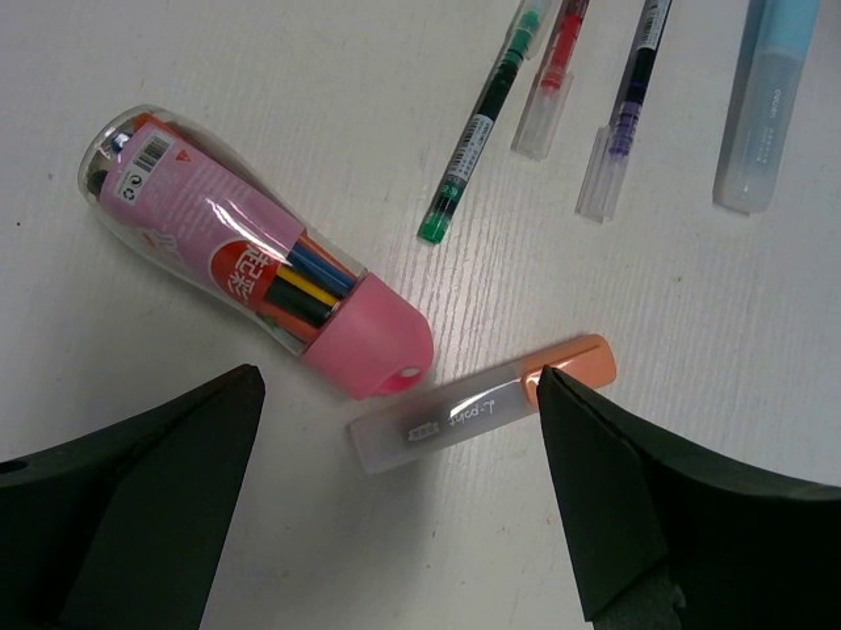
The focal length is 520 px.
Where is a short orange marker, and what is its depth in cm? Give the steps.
Location: (480, 404)
Opposite edges: (355, 448), (610, 349)
Size in the image = sqrt((610 - 355)**2 + (448 - 349)**2) = 274 px
True size ~ 11.7 cm
Depth = focal length * true size / size in the image = 520 * 11.7 / 274 = 22.2 cm
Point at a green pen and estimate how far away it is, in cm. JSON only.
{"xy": [476, 131], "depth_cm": 22.0}
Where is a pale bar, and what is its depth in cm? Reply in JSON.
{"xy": [769, 105], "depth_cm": 24.1}
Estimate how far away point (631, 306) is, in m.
0.240
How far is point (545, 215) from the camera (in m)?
0.234
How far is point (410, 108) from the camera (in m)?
0.224
